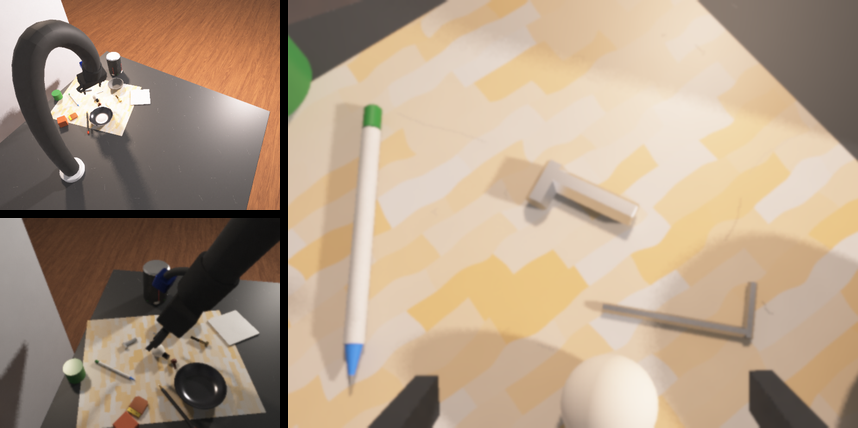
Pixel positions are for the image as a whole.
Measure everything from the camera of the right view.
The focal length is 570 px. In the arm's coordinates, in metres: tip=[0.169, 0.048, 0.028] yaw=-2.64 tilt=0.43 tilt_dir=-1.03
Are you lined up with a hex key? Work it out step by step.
Hex key: at (692, 321)
Going straight down, the gripper lands at: (595, 397)
Offset right in the picture ≈ 0.035 m
Offset up in the picture ≈ 0.026 m
Picture right, in the arm's axes = (cos(yaw), sin(yaw)) = (cos(-2.64), sin(-2.64)) = (-0.877, -0.481)
Picture up, in the arm's axes = (-sin(yaw), cos(yaw)) = (0.481, -0.877)
Move = offset right × picture right + offset up × picture up = 0.035 × (-0.877, -0.481) + 0.026 × (0.481, -0.877) = (-0.018, -0.040) m
Goal = tip + move = (0.169, 0.048) + (-0.018, -0.040) = (0.151, 0.008) m
Length of the move = √((-0.018)² + (-0.040)²) = 0.044 m
Lined up (within 0.02 m)? 0.044 ≥ 0.02, so no
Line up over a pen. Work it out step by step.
Pen: at (362, 238)
Going straight down, the gripper lands at: (595, 397)
Offset right in the picture ≈ -0.086 m
Offset up in the picture ≈ 0.059 m
Picture right, in the arm's axes = (cos(yaw), sin(yaw)) = (cos(-2.64), sin(-2.64)) = (-0.877, -0.481)
Picture up, in the arm's axes = (-sin(yaw), cos(yaw)) = (0.481, -0.877)
Move = offset right × picture right + offset up × picture up = -0.086 × (-0.877, -0.481) + 0.059 × (0.481, -0.877) = (0.104, -0.010) m
Goal = tip + move = (0.169, 0.048) + (0.104, -0.010) = (0.273, 0.038) m
Length of the move = √(0.104² + (-0.010)²) = 0.104 m
Lined up already (within 0.02 m)? 0.104 ≥ 0.02, so no
